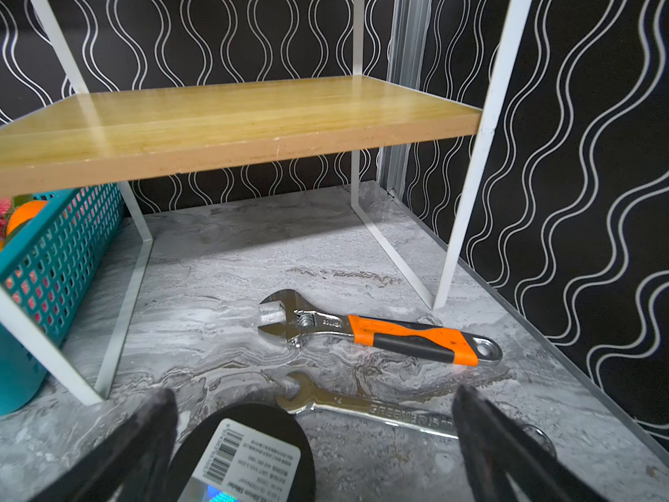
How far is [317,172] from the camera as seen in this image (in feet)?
1.59

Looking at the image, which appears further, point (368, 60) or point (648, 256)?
point (368, 60)

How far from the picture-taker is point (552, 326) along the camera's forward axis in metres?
0.30

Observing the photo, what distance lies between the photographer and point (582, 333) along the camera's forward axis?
0.906 ft

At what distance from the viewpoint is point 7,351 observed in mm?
166

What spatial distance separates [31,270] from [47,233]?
1.36 inches

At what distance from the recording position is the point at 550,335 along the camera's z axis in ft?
1.01

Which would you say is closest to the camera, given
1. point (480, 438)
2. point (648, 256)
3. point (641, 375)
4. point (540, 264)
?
point (480, 438)

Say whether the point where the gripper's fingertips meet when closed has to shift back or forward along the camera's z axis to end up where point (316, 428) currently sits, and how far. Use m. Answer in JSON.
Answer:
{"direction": "forward", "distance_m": 0.096}

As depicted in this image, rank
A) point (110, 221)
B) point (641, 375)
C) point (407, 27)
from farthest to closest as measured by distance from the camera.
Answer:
point (407, 27), point (110, 221), point (641, 375)

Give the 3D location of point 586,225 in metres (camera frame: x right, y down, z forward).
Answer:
(0.214, -0.021, 0.254)

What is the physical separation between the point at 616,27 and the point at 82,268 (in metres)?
0.48

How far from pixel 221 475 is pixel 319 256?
0.21 m

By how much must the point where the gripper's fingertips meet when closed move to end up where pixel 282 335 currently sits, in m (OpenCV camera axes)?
(-0.037, 0.017, 0.136)

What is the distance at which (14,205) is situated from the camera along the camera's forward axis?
0.28 meters

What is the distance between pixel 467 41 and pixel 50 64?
50.7 cm

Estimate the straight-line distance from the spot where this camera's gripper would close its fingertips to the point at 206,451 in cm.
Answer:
11.0

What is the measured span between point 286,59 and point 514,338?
423 millimetres

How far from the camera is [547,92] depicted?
0.26m

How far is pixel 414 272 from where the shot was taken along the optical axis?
0.32 m

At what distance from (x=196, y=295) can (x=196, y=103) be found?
0.555 ft

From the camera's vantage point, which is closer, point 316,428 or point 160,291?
point 316,428

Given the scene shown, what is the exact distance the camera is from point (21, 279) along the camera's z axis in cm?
17.4

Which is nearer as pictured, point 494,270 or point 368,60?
point 494,270

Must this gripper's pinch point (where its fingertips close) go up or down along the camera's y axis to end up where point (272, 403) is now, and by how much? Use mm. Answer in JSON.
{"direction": "down", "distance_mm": 55}

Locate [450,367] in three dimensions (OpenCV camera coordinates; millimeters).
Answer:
(90, 85, 229)

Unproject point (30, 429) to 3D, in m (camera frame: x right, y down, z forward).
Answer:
(-0.208, 0.115, 0.182)
